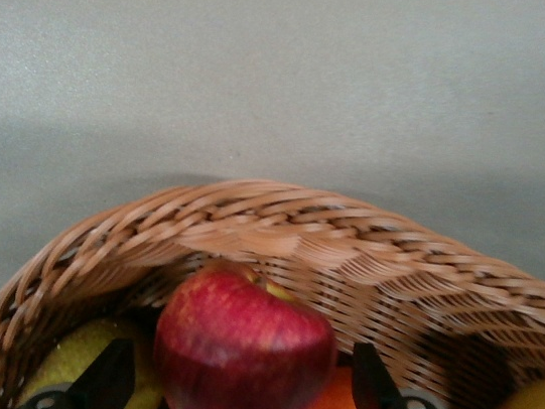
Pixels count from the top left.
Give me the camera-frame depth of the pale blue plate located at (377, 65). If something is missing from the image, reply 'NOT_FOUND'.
NOT_FOUND

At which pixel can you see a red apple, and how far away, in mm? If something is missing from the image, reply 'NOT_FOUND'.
(243, 355), 132mm

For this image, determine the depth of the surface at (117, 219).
135mm

